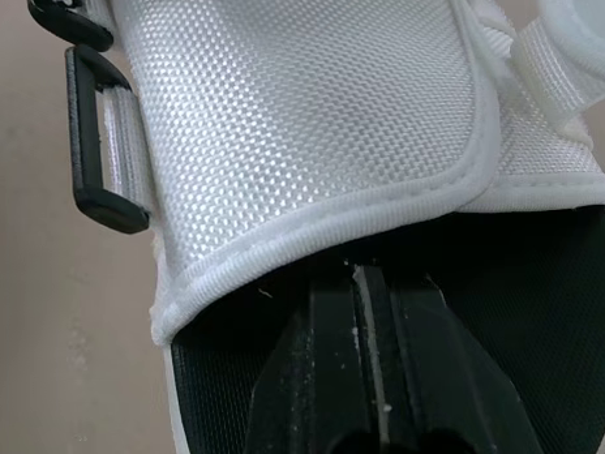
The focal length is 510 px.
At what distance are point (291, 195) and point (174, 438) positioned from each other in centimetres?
5.7

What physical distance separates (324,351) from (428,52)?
7.0 centimetres

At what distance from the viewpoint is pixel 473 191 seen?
0.083 meters

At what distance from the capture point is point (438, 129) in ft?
0.278

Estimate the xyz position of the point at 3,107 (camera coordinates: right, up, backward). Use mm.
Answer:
(-100, 40, -173)

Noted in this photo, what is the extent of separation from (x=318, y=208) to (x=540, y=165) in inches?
2.23

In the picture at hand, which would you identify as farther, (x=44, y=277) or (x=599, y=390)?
(x=44, y=277)

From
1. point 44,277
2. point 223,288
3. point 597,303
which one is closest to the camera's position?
point 223,288

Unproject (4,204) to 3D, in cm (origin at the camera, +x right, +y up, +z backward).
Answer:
(-8.5, 0.6, -14.7)

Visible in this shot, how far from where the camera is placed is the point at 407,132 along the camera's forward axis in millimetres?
85

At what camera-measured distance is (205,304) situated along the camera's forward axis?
0.283 feet

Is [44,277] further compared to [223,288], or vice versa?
[44,277]

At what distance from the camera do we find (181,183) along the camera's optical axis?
92 millimetres

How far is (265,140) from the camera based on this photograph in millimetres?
88

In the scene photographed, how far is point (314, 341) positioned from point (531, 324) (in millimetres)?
58

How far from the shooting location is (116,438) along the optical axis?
106 mm

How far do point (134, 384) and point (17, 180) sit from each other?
0.079m

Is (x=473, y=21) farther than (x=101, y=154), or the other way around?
(x=473, y=21)

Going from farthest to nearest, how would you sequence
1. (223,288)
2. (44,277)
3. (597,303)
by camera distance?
1. (44,277)
2. (597,303)
3. (223,288)

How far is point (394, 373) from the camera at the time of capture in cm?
6.1

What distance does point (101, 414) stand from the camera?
110 millimetres

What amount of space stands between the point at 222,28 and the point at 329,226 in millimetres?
45

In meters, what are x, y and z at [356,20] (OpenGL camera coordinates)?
(0.011, 0.043, -0.105)
